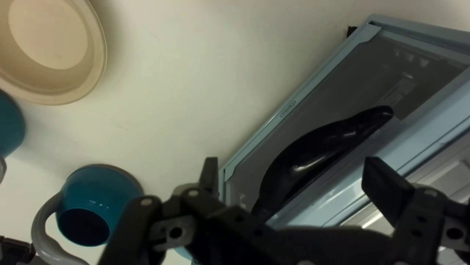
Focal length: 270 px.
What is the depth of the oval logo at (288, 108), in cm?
30.5
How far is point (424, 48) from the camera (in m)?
0.21
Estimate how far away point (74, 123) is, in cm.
38.5
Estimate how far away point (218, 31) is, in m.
0.33
